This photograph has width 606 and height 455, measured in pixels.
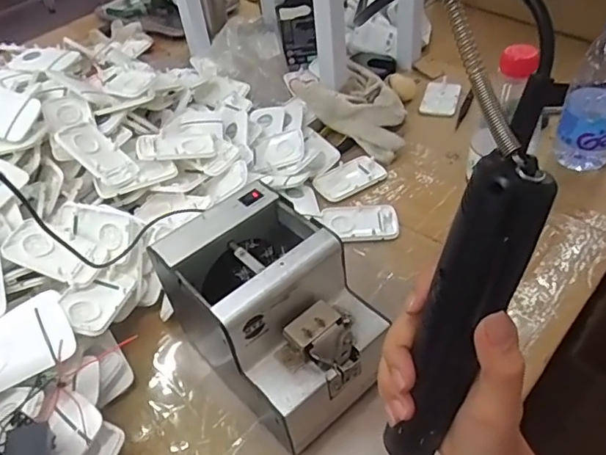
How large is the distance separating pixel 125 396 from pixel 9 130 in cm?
34.4

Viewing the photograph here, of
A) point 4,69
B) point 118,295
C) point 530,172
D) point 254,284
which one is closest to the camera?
point 530,172

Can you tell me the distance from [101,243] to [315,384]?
0.982 feet

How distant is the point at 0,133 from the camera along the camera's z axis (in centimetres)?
62.2

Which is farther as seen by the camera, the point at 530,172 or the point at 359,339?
the point at 359,339

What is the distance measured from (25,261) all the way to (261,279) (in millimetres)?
273

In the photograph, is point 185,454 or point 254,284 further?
point 185,454

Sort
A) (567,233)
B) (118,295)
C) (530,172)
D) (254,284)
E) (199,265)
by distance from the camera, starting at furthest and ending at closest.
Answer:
(567,233) → (118,295) → (199,265) → (254,284) → (530,172)

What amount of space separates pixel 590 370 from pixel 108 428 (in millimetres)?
793

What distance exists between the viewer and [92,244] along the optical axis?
0.572 m

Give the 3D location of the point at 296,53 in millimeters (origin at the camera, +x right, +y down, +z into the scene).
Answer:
(-12, -307, 915)

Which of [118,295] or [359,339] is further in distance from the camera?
[118,295]

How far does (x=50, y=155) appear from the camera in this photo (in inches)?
25.22

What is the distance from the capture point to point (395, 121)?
0.754 meters

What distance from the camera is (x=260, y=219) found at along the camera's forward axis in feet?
1.648

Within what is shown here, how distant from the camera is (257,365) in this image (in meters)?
0.435

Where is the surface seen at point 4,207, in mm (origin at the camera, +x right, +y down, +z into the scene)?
(-325, -22, 564)

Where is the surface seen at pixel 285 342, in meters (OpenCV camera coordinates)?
(-0.015, 0.097, 0.441)

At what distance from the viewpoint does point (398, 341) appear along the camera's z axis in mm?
301

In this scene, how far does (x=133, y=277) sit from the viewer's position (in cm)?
56.9

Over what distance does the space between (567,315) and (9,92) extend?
68.8cm

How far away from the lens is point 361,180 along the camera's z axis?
2.330 feet

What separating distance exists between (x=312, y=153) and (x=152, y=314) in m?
0.300
